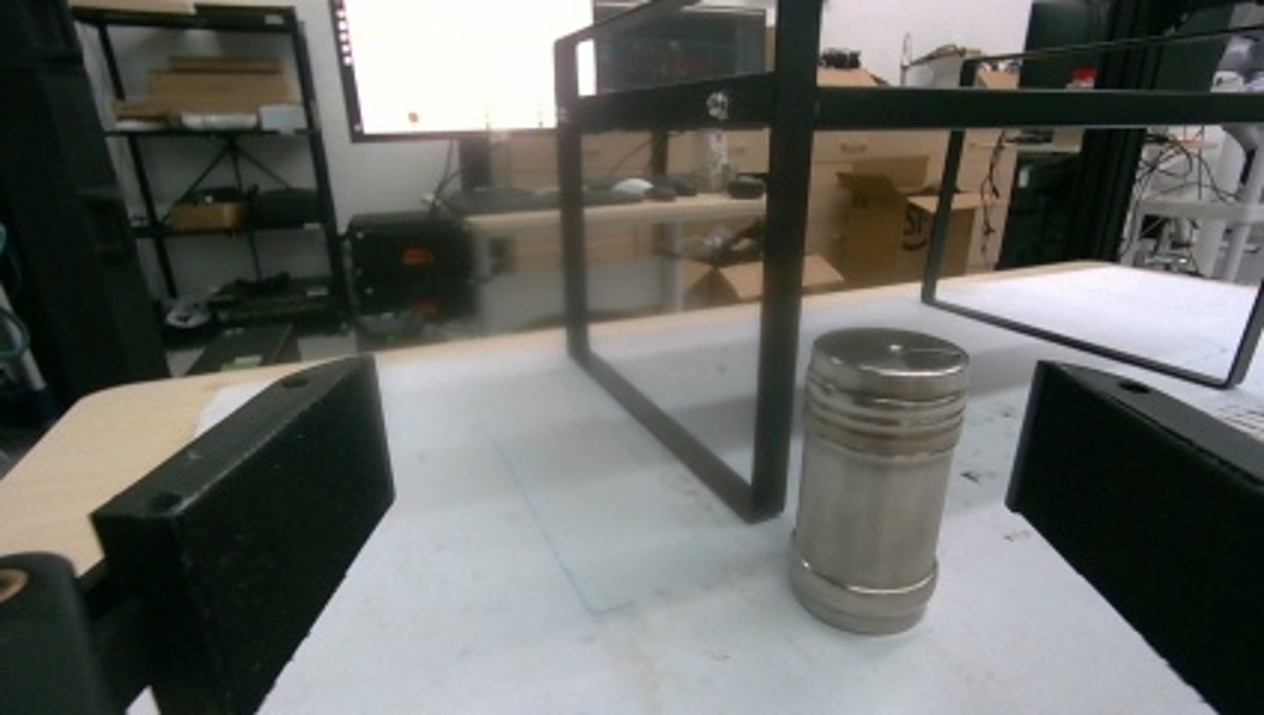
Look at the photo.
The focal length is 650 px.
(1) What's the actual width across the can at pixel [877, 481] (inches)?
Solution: Approximately 1.5 inches.
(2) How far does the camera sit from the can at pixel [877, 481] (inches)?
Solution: 6.6 inches.
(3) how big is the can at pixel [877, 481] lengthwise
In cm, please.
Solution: I'd say 8.6 centimetres.
